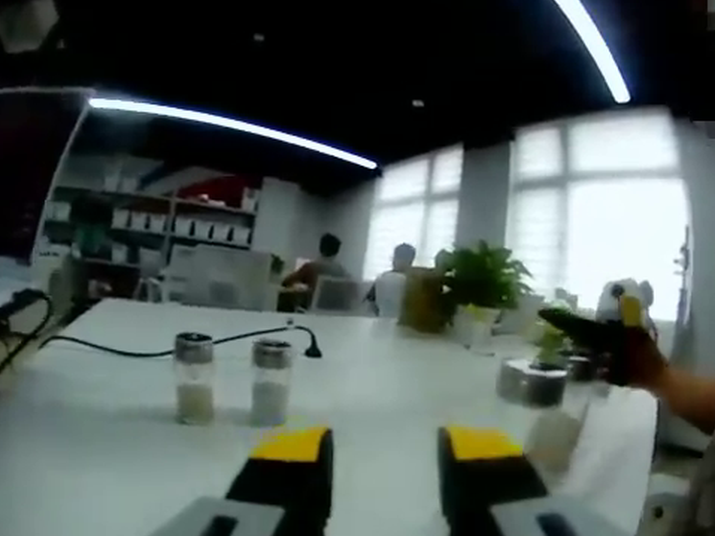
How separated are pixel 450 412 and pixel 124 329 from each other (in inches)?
26.88

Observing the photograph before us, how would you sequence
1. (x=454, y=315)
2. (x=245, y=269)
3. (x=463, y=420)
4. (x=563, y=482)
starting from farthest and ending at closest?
(x=245, y=269) → (x=454, y=315) → (x=463, y=420) → (x=563, y=482)

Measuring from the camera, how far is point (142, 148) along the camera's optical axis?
4.030 m

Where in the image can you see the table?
[81,490]

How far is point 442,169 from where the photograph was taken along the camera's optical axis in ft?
11.990

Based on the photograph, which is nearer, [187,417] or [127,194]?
[187,417]

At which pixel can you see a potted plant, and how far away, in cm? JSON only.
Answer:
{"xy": [479, 282], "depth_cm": 105.4}

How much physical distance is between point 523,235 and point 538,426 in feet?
9.269

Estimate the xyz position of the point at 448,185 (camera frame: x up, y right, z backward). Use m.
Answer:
(0.996, 1.070, -3.542)

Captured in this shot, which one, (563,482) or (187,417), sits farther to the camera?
(187,417)

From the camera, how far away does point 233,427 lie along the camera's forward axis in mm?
290

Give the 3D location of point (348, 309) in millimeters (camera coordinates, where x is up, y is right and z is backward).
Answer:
(-382, -84, -2860)

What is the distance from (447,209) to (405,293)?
97.88 inches

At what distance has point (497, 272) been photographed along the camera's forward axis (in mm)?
1030

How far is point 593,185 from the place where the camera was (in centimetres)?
203.1

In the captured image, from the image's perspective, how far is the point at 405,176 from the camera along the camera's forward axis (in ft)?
13.841

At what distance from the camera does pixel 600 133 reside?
1957 mm

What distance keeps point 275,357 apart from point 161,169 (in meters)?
5.366

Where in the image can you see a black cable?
[127, 351]

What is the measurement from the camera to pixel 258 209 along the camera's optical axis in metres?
5.123
